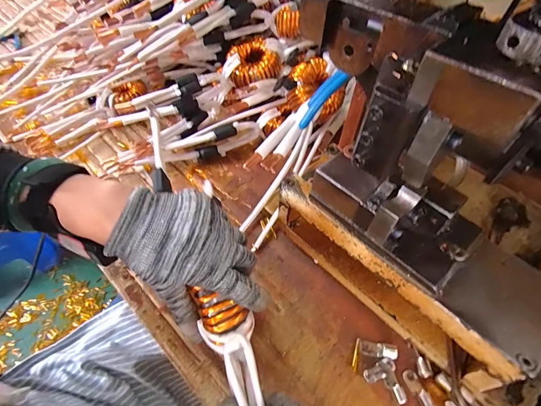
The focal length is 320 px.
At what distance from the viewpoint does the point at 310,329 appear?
1.079 feet

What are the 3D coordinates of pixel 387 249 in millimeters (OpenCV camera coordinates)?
(97, 39, 278)

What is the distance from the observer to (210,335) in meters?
0.25

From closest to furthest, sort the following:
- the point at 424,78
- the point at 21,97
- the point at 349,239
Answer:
the point at 424,78
the point at 349,239
the point at 21,97

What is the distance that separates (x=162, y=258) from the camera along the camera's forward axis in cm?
23.0

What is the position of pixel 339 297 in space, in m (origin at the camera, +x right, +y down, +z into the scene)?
(0.073, 0.102, 0.352)

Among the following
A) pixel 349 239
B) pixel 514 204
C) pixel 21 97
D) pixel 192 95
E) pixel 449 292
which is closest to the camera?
pixel 449 292

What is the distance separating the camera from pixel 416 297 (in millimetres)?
280

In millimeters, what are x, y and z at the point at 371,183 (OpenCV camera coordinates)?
(85, -17, 280)

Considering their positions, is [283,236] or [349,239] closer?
[349,239]

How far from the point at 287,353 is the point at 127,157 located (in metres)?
0.32

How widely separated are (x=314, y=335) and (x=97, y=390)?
282mm

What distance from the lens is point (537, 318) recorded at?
10.21 inches

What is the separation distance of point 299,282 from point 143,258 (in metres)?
0.18

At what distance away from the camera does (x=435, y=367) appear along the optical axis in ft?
1.01

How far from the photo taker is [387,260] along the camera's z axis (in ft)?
0.94

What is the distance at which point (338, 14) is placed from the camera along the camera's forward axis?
9.39 inches

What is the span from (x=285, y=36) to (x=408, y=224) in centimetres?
34.2

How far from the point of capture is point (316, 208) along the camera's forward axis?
319 millimetres

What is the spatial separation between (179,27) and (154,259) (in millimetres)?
355

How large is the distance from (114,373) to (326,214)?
0.34 meters

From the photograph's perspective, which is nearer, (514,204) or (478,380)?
(478,380)

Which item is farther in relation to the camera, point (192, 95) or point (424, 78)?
point (192, 95)
